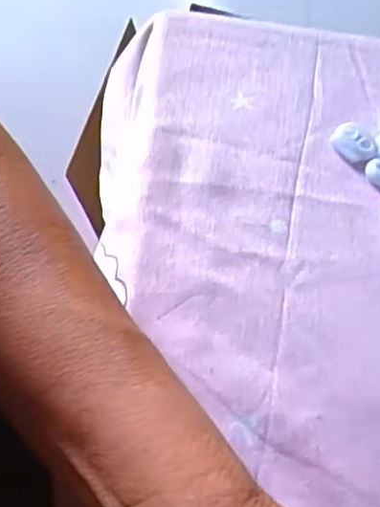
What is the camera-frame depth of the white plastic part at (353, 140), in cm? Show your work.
Edge pixels: (338, 126), (369, 160)
Actual span parallel to the image plane ≈ 2.3 cm
Apparent span = sqrt((369 - 338)^2 + (160 - 126)^2) = 46 px
Focal length ≈ 610 px
Depth = focal length * actual span / apparent span = 610 * 2.3 / 46 = 30.5 cm
